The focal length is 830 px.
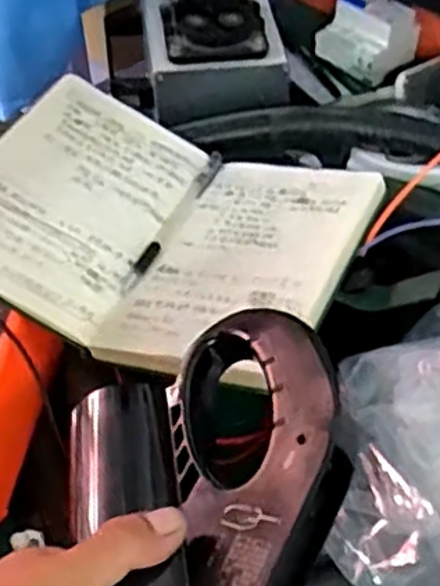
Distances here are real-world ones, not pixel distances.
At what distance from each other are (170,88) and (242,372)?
0.34m

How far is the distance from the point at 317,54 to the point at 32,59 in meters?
0.30

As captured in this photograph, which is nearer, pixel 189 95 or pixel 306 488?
pixel 306 488

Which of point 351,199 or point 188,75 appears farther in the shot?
point 188,75

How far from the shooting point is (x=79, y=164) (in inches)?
25.15

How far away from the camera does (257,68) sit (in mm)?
741

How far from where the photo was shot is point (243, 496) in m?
0.35

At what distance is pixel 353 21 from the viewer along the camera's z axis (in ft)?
2.96

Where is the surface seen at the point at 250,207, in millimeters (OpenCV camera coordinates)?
(23, -63, 629)

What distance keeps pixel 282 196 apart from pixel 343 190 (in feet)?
0.15

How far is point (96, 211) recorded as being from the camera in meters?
0.62

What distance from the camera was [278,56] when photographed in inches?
29.18

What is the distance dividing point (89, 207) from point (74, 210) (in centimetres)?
1.3

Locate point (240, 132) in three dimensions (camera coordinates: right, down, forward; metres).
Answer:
(0.019, -0.139, 0.739)

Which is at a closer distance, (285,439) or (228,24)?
(285,439)

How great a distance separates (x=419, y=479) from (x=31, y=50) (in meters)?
0.65

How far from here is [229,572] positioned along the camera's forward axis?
324mm

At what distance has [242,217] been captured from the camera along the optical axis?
0.62 metres

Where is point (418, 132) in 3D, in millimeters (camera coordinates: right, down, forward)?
(173, -139, 730)

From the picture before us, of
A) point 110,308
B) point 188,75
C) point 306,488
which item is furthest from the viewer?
point 188,75

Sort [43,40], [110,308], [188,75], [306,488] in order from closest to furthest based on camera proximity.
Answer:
[306,488] < [110,308] < [188,75] < [43,40]

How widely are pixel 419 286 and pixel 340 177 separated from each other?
14.5 cm

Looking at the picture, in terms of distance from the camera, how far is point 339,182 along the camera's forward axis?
0.63 m
